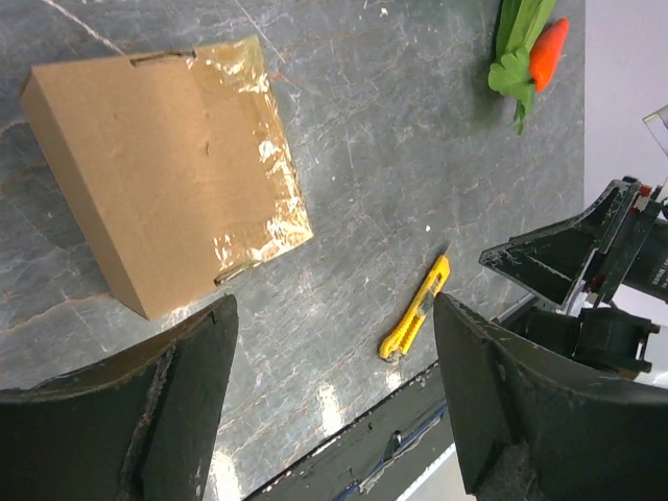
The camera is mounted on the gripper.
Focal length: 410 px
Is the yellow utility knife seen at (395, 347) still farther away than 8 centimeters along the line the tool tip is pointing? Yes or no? Yes
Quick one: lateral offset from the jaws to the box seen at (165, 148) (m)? Left 0.076 meters
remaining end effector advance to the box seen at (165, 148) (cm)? 7.2 centimeters
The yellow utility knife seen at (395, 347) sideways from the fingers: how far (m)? Right 0.054 meters
